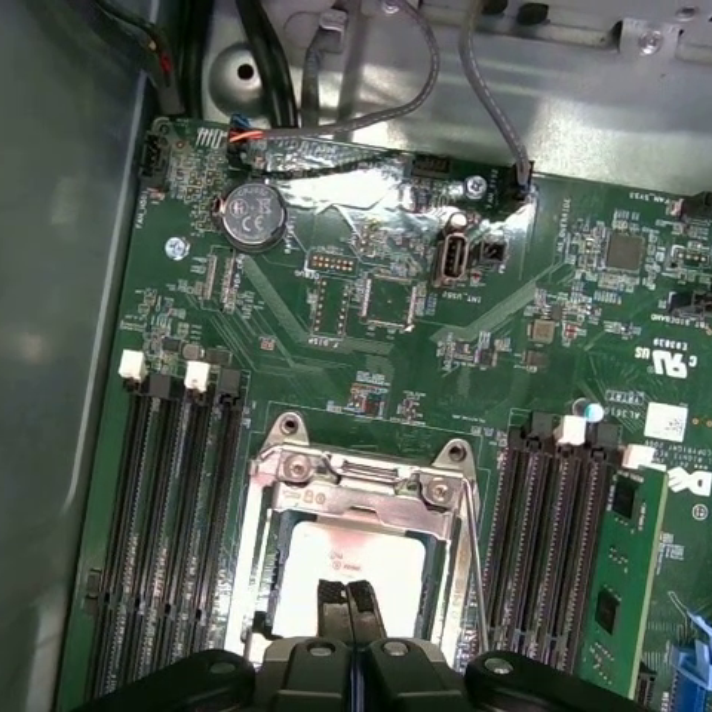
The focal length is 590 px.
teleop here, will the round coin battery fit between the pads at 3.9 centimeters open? yes
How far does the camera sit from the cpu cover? approx. 18.7 centimeters
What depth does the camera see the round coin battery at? approx. 19.0 centimeters
